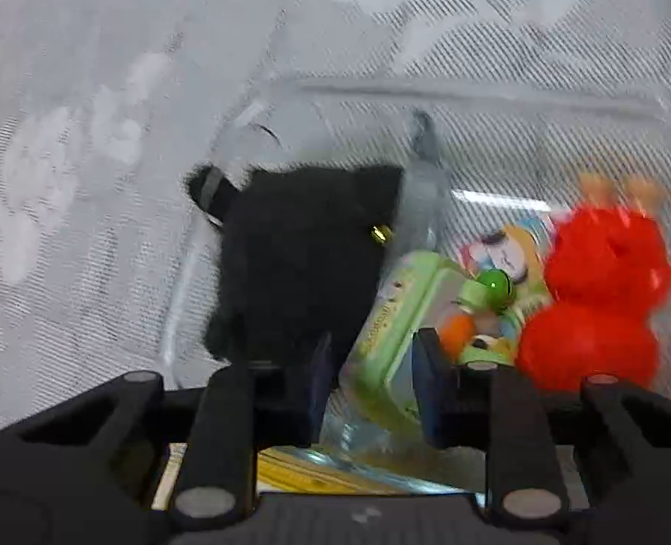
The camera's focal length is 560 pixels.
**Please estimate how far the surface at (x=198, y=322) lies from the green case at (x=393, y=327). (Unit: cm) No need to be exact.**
13 centimeters

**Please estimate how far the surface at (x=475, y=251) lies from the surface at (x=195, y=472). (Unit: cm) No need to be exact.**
16 centimeters

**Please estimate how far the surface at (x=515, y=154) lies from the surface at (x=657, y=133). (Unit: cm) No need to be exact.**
6 centimeters

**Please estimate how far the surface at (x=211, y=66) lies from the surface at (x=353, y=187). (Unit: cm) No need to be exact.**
16 centimeters

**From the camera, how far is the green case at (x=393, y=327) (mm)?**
152 millimeters

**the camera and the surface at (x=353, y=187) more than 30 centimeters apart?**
nope

